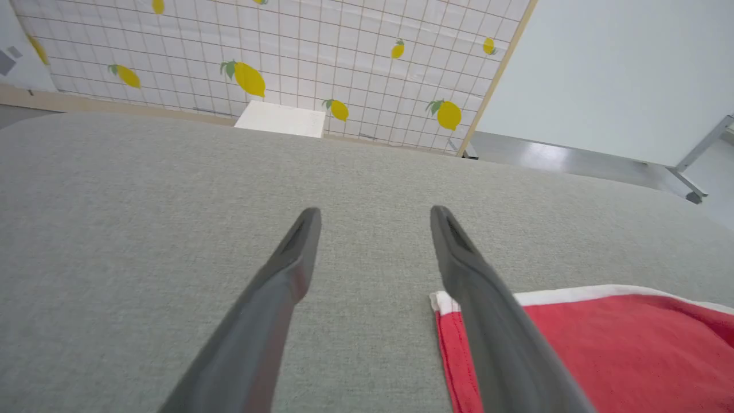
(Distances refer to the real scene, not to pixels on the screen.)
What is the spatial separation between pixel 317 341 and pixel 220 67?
2.603ft

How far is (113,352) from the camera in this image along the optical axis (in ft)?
0.498

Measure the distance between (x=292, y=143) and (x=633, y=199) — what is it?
50.6cm

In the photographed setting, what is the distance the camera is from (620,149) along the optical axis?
3.845 ft

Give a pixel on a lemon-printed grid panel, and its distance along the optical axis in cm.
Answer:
[287, 51], 71.4 cm

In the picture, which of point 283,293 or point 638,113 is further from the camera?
point 638,113

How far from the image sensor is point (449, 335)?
18.9cm

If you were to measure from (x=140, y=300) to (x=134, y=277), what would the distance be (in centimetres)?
1.9

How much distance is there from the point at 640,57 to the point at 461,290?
132.8cm

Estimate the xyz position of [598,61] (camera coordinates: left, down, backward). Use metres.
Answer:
(-0.793, -0.456, -0.917)

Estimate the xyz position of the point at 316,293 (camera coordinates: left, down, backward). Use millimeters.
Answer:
(35, 69, -198)

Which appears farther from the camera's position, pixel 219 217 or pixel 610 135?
pixel 610 135

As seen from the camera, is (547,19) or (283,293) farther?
(547,19)

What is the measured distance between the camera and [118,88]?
0.764 m

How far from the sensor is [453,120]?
33.79 inches

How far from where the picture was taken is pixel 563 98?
3.302 ft

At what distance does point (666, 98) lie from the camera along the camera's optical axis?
3.312ft

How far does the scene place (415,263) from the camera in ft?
0.764
